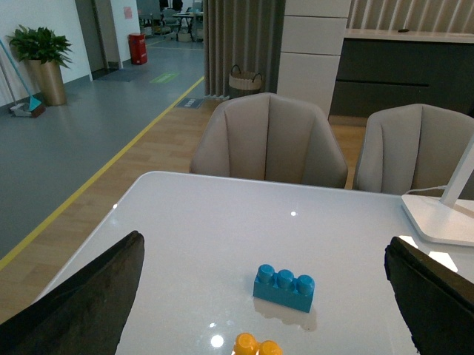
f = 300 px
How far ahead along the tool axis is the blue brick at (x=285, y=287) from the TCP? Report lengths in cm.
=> 23.6 cm.
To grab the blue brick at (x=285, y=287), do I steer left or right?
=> Right.
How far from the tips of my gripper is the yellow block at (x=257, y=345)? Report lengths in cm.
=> 32.8 cm.
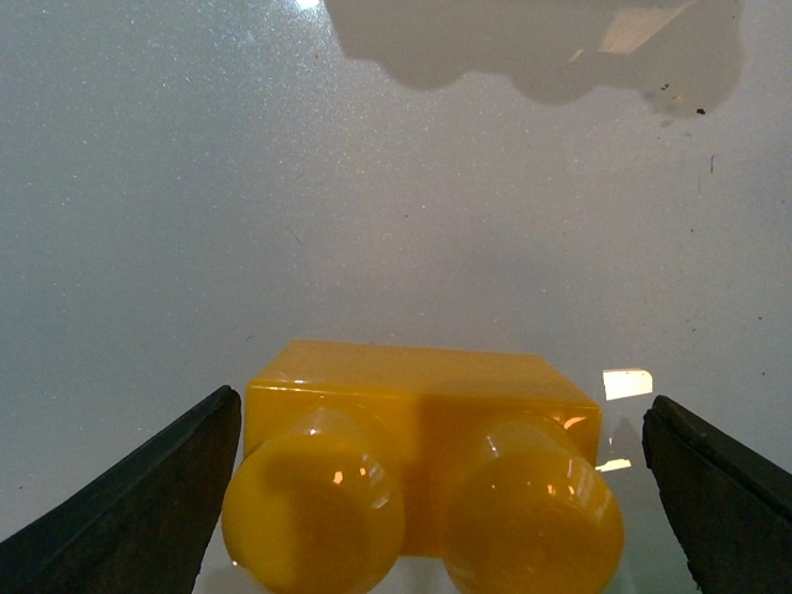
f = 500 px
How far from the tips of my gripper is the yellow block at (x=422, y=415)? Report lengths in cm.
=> 2.0 cm.
